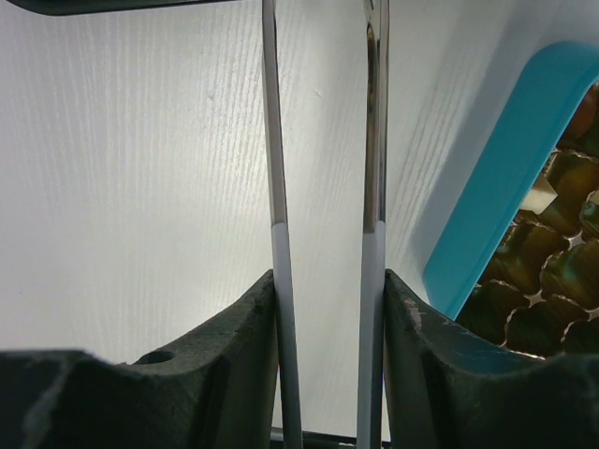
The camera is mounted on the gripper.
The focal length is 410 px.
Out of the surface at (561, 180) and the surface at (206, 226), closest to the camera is the surface at (561, 180).
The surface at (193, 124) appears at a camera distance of 24cm.
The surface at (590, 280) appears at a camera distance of 24cm.
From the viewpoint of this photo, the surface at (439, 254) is 26cm away.
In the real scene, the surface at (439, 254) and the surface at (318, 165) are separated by 10cm, point to point.
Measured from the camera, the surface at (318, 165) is 25cm away.
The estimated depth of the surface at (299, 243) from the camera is 28cm.
